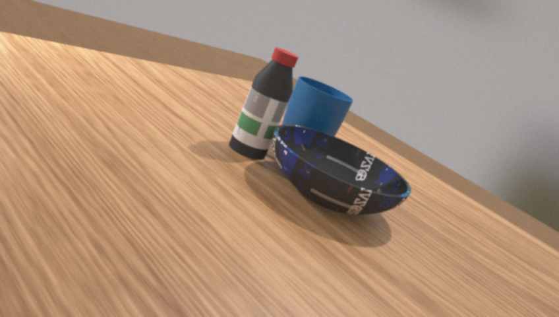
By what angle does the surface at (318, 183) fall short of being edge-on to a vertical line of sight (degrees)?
23
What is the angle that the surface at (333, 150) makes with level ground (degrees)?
62
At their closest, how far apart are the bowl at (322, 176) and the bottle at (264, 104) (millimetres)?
4
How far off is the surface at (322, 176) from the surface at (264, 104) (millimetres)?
131
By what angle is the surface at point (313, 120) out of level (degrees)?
87
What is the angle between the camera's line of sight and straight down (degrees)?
72
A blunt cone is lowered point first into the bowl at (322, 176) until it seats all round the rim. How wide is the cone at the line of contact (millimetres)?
164
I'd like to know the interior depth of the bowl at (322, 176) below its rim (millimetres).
47
